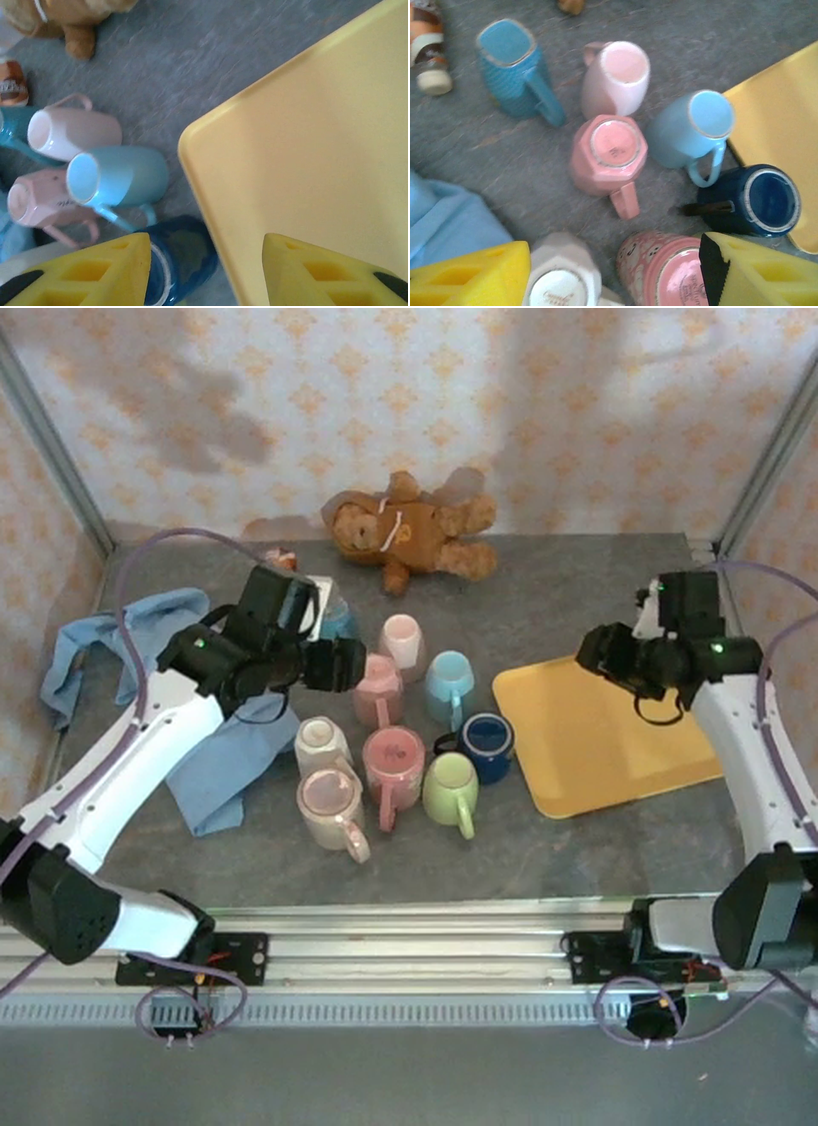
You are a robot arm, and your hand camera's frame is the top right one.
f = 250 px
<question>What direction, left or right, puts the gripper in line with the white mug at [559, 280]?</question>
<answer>Hmm, left.</answer>
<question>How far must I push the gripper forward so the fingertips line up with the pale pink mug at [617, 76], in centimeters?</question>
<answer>19.6 cm forward.</answer>
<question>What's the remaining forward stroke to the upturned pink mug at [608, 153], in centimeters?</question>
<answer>Something like 13.6 cm.</answer>
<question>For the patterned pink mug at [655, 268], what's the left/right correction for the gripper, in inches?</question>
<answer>1.4 in to the right to line up with the patterned pink mug at [655, 268].</answer>
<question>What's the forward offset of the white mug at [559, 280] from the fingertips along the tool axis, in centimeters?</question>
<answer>Approx. 6.3 cm.</answer>
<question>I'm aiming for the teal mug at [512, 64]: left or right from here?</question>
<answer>Hmm, left.</answer>
